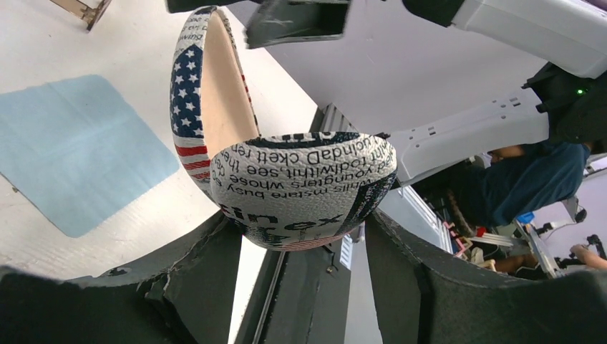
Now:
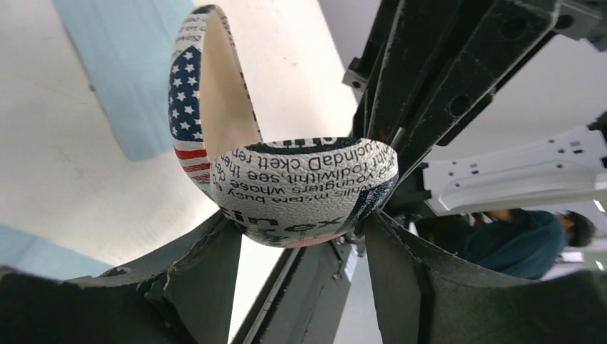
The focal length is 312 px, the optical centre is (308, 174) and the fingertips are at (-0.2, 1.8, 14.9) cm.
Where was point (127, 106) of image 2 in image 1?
[58, 192]
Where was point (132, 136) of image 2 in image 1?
[70, 217]
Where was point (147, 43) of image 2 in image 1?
[62, 130]
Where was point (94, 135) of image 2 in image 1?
[29, 230]
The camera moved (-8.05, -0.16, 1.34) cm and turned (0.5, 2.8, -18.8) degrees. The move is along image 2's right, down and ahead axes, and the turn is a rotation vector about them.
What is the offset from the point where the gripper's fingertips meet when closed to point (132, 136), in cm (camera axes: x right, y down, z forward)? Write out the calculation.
In image 1: (70, 217)
Lens distortion: small
With the camera's turn undone = (70, 217) rotated by (-0.5, -2.8, 18.8) degrees = (43, 137)
Parallax in x = 43 - 132 = -89 px
Pixels from centre = 43 - 308 = -265 px
Depth = (focal length * move right - pixels from centre * move ahead) / parallax = (312 * (-8.05) - (-265) * 1.34) / (-89) = (-2511.6 - (-355.1)) / (-89) = -2156.5 / (-89) = 24.2 cm
Right of the camera = (x - centre x) * depth / focal length = (132 - 308) * 24.2 / 312 = -13.7 cm
Down from the camera = (y - centre y) * depth / focal length = (136 - 174) * 24.2 / 312 = -2.9 cm
Offset = (right, down, depth) - fingertips = (-13.7, -2.9, 24.2) - (-0.2, 1.8, 14.9) = (-13.5, -4.7, 9.3) cm
Would closing now pinch that exact spot? no
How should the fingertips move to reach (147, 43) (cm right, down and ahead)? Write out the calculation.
In image 1: (62, 130)
Lens distortion: small
With the camera's turn undone = (62, 130) rotated by (-0.5, -2.8, 18.8) degrees = (66, 49)
Parallax in x = 66 - 147 = -81 px
Pixels from centre = 66 - 308 = -242 px
Depth = (focal length * move right - pixels from centre * move ahead) / parallax = (312 * (-8.05) - (-242) * 1.34) / (-81) = (-2511.6 - (-324.28)) / (-81) = -2187.32 / (-81) = 27.0 cm
Right of the camera ≈ -14.1 cm
Down from the camera ≈ -11.5 cm
Offset = (right, down, depth) - fingertips = (-14.1, -11.5, 27.0) - (-0.2, 1.8, 14.9) = (-13.9, -13.3, 12.1) cm
Would closing now pinch that exact spot? no
